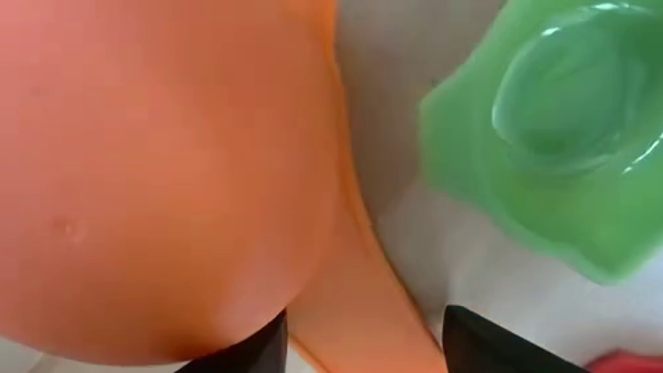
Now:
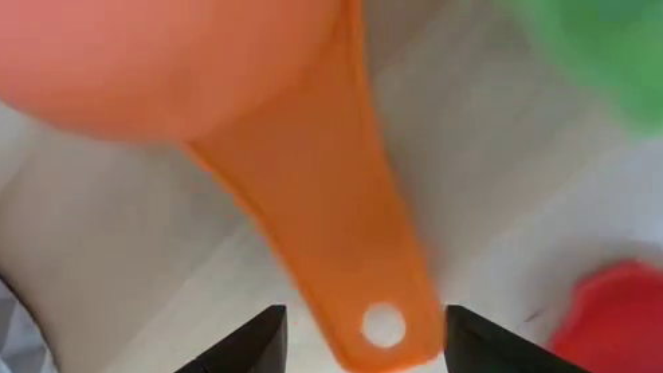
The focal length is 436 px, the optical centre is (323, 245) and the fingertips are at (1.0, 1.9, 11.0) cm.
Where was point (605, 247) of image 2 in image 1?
[600, 342]
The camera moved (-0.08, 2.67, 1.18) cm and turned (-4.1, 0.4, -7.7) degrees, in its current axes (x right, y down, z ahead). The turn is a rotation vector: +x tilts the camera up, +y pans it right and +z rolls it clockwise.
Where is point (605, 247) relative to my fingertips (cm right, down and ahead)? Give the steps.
Match in image 1: (600, 342)
Lens distortion: small
Without the rotation = (600, 342) rotated by (4.1, -0.4, 7.7) degrees = (578, 345)
Disparity in y = 345 - 247 = 98 px
Pixels from centre = 345 - 245 = 100 px
Depth = (focal length · move down - pixels from centre · move ahead) / disparity = (436 · 2.67 - 100 · 1.18) / 98 = (1164.12 - 118) / 98 = 1046.12 / 98 = 10.7 cm
Right of the camera = (x - centre x) · depth / focal length = (605 - 323) · 10.7 / 436 = 6.9 cm
Down from the camera = (y - centre y) · depth / focal length = (247 - 245) · 10.7 / 436 = 0.0 cm
From the fingertips = (right, down, depth) - fingertips = (6.9, 0.0, 10.7) - (1.0, 1.9, 11.0) = (5.9, -1.9, -0.3) cm
If I closed now, would that point be between the fingertips? no
